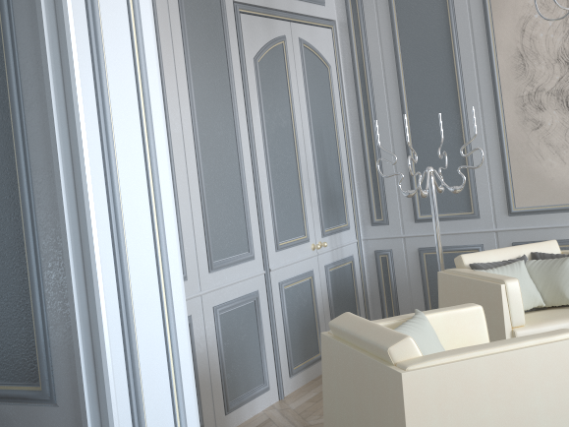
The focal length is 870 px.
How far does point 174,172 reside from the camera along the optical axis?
3.89 metres

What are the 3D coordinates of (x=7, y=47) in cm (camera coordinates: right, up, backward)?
(-63, 37, -195)

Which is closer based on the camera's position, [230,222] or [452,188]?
[230,222]

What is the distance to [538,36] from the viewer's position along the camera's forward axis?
4924mm

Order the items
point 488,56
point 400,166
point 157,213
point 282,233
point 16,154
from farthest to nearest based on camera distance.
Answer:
point 400,166, point 488,56, point 282,233, point 157,213, point 16,154

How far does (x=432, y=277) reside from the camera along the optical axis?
17.7 feet

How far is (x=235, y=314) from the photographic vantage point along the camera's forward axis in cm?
427

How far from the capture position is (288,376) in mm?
4673

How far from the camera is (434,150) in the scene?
17.4 feet

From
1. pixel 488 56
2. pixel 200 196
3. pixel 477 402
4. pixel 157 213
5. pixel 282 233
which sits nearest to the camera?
pixel 157 213

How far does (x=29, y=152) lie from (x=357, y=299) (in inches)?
146

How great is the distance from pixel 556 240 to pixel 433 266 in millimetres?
768

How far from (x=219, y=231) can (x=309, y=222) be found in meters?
0.92

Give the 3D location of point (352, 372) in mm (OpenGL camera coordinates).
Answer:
(239, -555, -3118)

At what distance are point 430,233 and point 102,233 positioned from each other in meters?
3.66

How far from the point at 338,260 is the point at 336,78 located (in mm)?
1146

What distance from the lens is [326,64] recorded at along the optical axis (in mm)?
5345

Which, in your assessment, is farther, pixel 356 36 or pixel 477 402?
pixel 356 36

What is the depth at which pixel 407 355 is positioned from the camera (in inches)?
110

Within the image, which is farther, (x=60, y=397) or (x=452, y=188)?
(x=452, y=188)

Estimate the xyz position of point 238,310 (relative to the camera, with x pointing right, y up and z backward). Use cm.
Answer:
(-22, -47, -430)

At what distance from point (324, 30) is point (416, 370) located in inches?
123

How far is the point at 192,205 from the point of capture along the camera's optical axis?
13.2ft
